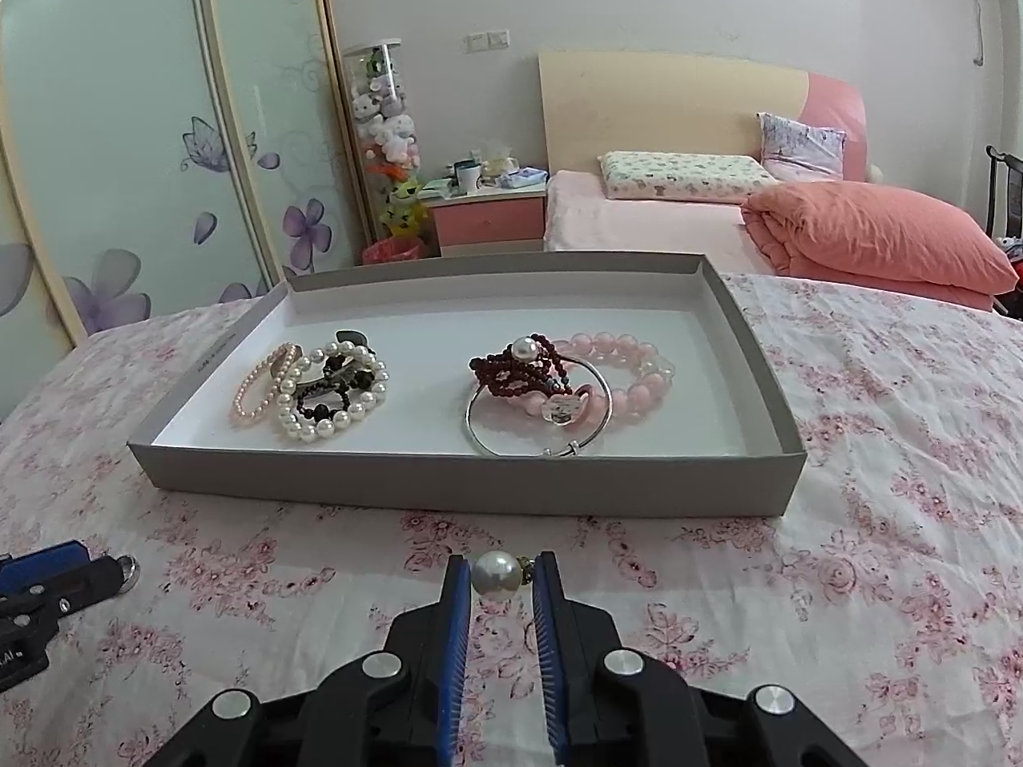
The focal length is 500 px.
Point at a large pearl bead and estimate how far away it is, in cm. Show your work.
Pixel: (496, 574)
Opposite edges: (497, 551), (497, 601)
Size in pixels = 601 - 551 = 50 px
Actual size ~ 1.3 cm
Distance = focal length * actual size / size in pixels = 500 * 1.3 / 50 = 13.0 cm
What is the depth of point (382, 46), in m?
1.472
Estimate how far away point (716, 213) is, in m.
1.360
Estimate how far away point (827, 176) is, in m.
1.471
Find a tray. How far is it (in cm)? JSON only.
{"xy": [723, 393], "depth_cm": 24.0}
